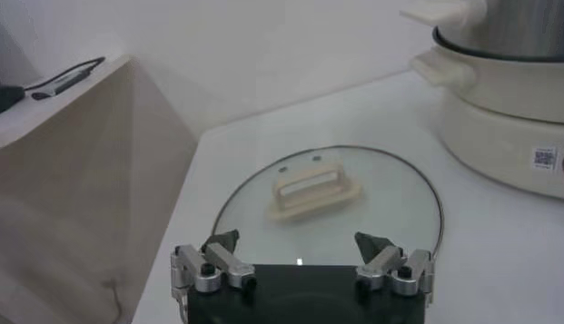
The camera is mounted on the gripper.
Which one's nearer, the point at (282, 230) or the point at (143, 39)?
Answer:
point at (282, 230)
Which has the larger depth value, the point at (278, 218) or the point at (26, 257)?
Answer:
point at (26, 257)
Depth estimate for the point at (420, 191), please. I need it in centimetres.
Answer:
35.4
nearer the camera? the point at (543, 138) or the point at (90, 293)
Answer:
point at (543, 138)
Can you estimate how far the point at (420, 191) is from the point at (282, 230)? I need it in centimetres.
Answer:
17.3
